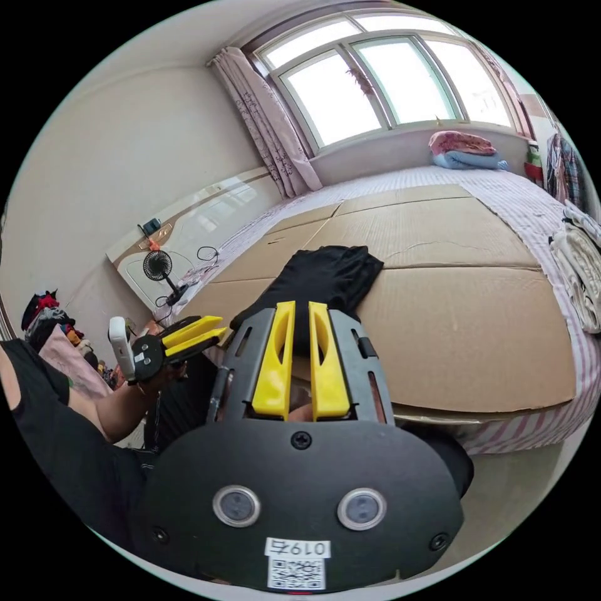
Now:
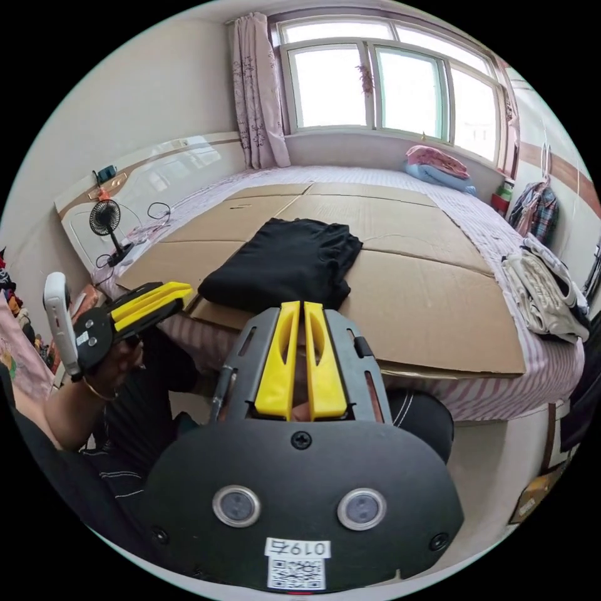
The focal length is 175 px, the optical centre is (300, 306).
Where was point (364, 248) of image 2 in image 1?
[385, 267]
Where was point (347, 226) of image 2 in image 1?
[365, 247]
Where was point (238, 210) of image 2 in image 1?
[273, 245]
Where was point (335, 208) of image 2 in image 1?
[361, 226]
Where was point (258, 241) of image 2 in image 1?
[284, 276]
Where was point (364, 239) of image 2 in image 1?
[386, 257]
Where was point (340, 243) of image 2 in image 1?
[354, 270]
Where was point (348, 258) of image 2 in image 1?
[363, 285]
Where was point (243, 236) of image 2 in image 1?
[274, 273]
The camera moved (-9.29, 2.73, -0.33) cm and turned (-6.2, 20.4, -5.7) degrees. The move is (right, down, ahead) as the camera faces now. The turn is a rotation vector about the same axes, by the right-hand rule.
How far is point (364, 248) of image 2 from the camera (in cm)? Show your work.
Same point in image 1: (385, 267)
Lens distortion: too large to triangulate
Depth by eye ≈ 40.8 cm
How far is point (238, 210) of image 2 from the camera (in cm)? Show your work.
Same point in image 1: (273, 245)
Lens distortion: too large to triangulate
Depth by eye ≈ 74.1 cm
